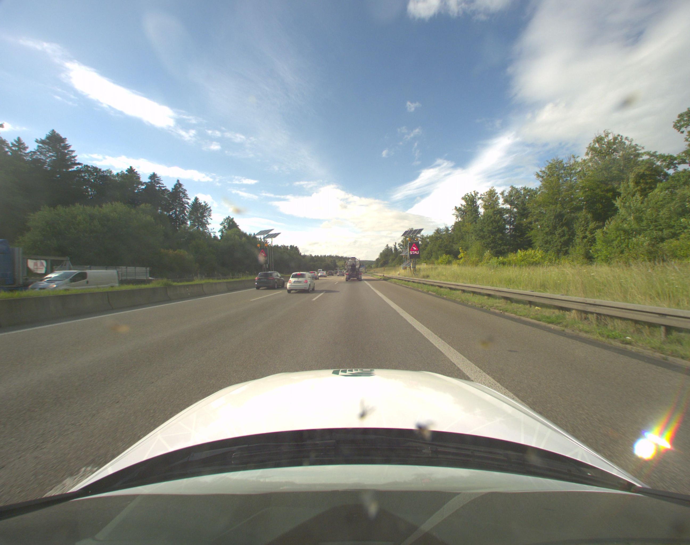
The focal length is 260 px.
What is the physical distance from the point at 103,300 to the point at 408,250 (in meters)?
32.8

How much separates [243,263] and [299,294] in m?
65.1

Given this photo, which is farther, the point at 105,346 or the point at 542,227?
the point at 542,227

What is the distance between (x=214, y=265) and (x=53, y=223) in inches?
1281

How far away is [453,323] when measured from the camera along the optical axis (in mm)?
7175

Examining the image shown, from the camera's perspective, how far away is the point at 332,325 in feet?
23.8

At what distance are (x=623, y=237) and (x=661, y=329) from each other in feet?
148

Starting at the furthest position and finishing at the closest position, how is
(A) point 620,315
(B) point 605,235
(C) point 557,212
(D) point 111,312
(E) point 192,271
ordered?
(E) point 192,271
(C) point 557,212
(B) point 605,235
(D) point 111,312
(A) point 620,315

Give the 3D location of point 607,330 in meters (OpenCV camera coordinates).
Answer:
(5.58, 1.27, 5.60)

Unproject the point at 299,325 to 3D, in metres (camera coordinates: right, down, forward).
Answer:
(-1.41, 1.52, 7.25)

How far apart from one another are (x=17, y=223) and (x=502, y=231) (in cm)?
10033

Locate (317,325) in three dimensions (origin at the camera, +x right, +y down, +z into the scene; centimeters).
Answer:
(-91, 153, 733)

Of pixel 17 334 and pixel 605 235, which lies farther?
pixel 605 235

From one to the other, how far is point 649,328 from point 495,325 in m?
2.75

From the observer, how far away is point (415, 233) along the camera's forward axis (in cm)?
3324

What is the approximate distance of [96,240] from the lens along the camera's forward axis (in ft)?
104

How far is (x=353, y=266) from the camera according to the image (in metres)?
38.7

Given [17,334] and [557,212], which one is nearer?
[17,334]

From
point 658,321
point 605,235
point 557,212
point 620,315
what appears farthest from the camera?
point 557,212

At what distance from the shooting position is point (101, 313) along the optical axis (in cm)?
1018

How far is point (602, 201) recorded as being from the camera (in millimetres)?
53335

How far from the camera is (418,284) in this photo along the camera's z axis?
71.5 feet

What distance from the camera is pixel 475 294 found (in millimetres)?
12638
